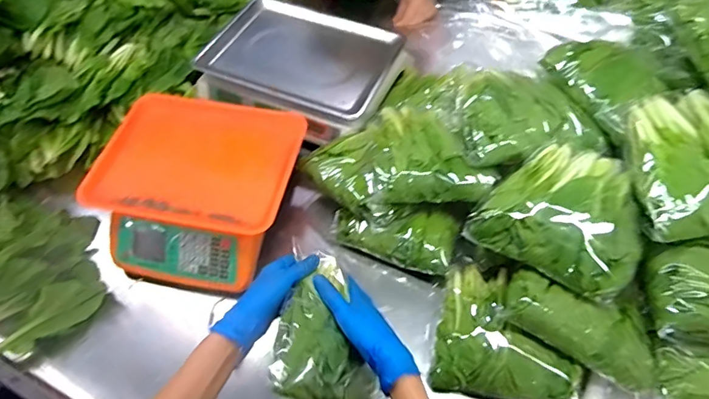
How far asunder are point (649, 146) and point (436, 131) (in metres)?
0.27

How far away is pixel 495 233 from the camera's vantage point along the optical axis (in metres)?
0.62

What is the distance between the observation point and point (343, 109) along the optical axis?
0.82 m

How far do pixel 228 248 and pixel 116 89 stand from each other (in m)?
0.39

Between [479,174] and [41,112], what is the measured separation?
29.81 inches

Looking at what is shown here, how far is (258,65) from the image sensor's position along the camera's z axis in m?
0.91

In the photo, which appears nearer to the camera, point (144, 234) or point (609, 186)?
point (609, 186)

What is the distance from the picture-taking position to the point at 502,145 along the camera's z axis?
2.149 feet

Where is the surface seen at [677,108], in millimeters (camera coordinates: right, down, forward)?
(426, -120, 616)

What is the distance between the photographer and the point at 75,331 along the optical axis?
0.70 m

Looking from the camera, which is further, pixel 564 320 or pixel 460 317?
pixel 460 317

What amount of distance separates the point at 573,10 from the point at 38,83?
1.07 m

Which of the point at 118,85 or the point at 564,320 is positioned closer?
the point at 564,320

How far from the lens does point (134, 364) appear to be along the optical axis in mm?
680

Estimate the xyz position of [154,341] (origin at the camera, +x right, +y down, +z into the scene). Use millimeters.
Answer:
(-301, 213, 701)

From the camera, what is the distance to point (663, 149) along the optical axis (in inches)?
22.39

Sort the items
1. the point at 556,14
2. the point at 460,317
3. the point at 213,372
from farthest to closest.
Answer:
the point at 556,14, the point at 460,317, the point at 213,372

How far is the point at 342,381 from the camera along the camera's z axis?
1.713 feet

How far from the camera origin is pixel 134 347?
69.2 cm

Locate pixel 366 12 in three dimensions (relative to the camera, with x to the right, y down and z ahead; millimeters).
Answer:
(33, -497, 1240)

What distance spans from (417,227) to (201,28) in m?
0.67

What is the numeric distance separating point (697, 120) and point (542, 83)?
0.657 ft

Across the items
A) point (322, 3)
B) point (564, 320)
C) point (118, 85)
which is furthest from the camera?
point (322, 3)
